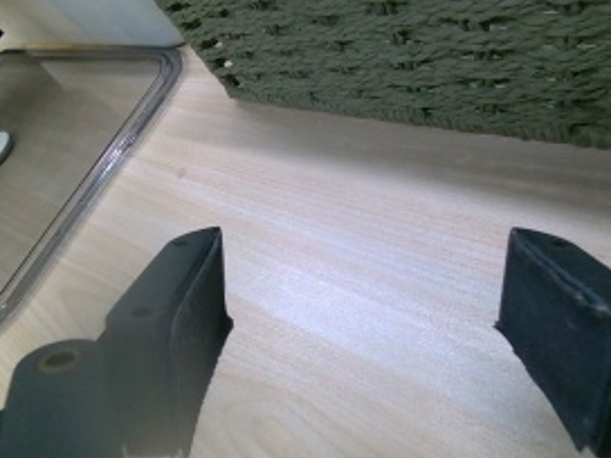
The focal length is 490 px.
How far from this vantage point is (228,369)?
0.577 feet

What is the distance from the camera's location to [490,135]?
17.3cm

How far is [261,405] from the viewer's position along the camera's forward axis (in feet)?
0.53

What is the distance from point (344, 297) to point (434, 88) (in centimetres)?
7.9

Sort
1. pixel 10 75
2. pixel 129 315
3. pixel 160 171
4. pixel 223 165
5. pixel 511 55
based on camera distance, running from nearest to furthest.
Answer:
pixel 129 315 < pixel 511 55 < pixel 223 165 < pixel 160 171 < pixel 10 75

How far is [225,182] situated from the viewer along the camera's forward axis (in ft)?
0.75

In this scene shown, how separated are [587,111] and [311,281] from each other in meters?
0.10

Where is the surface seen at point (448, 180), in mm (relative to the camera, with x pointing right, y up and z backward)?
(51, 17, -172)

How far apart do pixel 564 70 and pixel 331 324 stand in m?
0.10

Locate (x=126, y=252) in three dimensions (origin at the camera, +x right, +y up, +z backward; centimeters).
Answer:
(-8.5, -1.1, -23.6)

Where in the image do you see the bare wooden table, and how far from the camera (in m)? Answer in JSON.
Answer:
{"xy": [385, 232], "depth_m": 0.174}

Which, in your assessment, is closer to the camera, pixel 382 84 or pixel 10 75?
pixel 382 84

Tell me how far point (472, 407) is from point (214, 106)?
19.9cm

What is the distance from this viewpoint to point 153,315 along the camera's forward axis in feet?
0.23

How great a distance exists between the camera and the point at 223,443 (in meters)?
0.16

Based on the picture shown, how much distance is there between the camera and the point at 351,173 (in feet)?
0.64

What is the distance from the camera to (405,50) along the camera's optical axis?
160 mm

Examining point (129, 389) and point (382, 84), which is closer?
point (129, 389)
